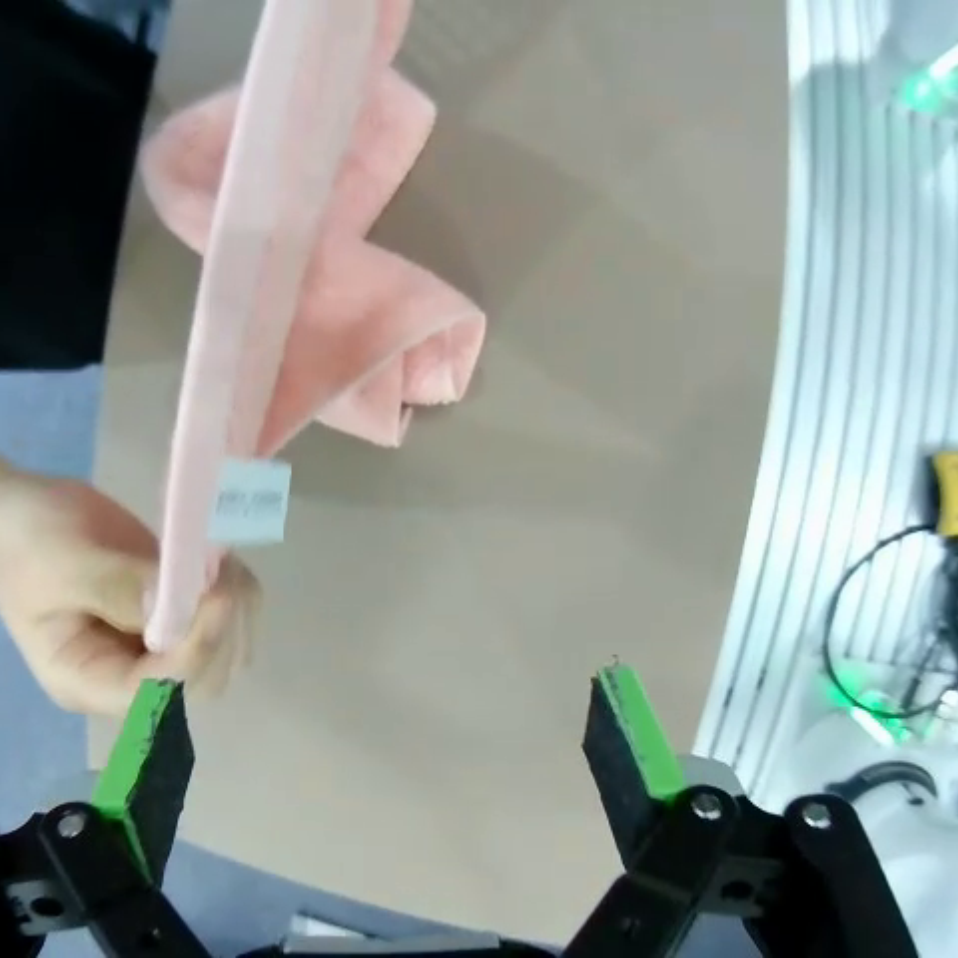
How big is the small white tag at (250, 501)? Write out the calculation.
Real span ≈ 2.7 cm
Edges: (245, 545), (255, 462)
Span in pixels = √((255 − 245)² + (545 − 462)²) = 84 px
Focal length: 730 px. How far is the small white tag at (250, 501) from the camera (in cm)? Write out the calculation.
Distance = focal length × real span / span in pixels = 730 × 2.7 / 84 = 23.5 cm
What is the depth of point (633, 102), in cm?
51.4
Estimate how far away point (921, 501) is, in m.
0.60
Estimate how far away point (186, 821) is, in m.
0.70
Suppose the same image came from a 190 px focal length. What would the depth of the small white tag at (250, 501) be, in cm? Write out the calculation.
Distance = focal length × real span / span in pixels = 190 × 2.7 / 84 = 6.1 cm
